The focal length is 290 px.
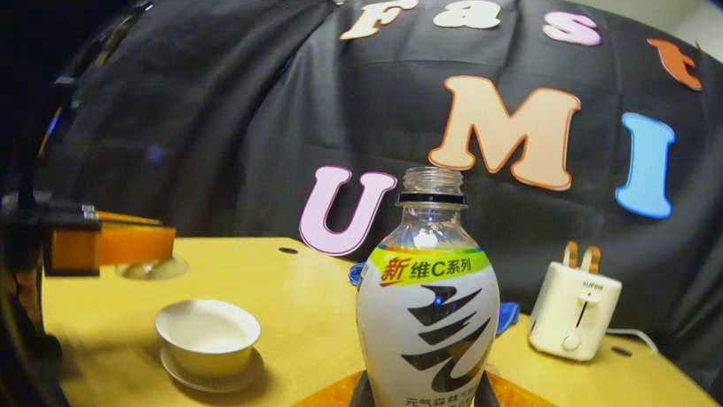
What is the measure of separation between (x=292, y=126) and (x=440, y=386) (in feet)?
3.26

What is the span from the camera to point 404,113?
76.6 cm

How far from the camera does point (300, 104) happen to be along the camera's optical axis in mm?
954

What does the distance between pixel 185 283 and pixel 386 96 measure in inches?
29.55

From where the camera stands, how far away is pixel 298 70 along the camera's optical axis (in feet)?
3.20

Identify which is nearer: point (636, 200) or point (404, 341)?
point (404, 341)

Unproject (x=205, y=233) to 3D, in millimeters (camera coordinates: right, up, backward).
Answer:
(-627, -99, -1002)

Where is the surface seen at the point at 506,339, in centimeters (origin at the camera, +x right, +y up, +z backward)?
(22.5, -24.3, -36.0)

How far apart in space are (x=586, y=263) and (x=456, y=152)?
419 mm

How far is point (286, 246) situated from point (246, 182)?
1.094 feet

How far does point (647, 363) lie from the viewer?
213mm

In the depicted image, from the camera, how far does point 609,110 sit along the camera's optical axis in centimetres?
45.4

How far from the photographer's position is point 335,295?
506 mm

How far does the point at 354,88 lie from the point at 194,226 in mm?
808

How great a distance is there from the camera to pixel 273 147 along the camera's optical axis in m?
0.98

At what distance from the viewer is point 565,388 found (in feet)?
0.64

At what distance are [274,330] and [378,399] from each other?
285 millimetres

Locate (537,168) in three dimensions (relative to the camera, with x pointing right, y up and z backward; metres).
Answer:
(0.379, 0.104, -0.538)

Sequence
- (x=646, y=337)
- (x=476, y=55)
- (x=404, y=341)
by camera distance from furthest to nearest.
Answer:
(x=476, y=55) → (x=646, y=337) → (x=404, y=341)

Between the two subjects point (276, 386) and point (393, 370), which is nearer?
point (393, 370)

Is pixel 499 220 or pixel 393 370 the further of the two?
pixel 499 220

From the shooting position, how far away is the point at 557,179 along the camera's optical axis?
50.7 cm

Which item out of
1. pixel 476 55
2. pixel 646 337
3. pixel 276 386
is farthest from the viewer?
pixel 476 55
